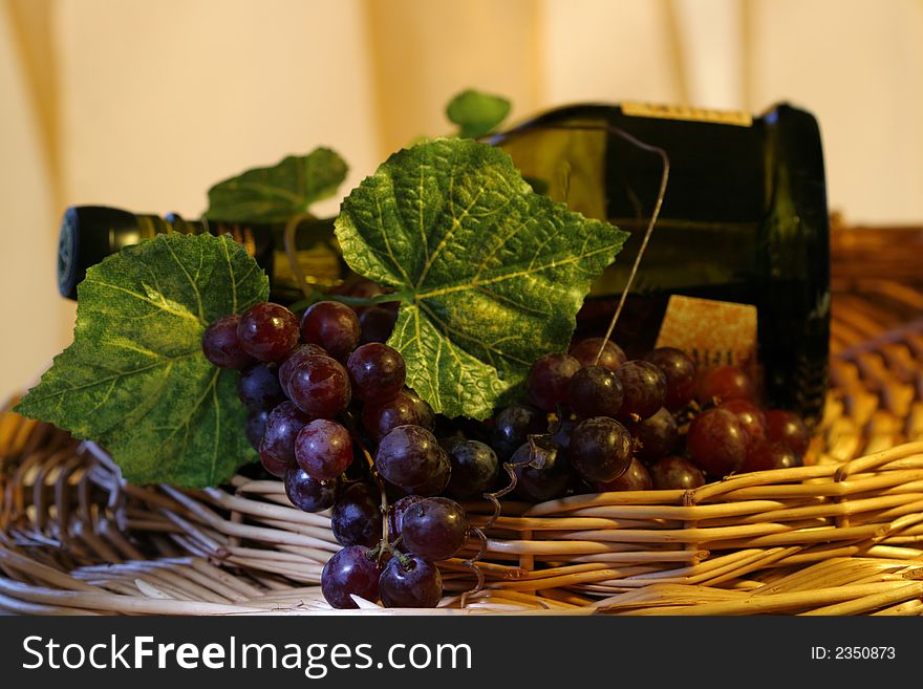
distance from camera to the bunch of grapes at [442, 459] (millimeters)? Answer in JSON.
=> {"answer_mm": 352}
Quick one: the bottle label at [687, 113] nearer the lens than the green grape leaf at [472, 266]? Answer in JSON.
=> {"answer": false}
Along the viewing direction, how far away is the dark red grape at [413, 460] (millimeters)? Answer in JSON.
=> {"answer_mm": 345}
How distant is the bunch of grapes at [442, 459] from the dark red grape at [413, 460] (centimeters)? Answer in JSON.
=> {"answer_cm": 1.1}
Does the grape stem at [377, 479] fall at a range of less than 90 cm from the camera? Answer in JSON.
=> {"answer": true}
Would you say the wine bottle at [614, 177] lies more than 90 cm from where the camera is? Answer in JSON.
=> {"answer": false}
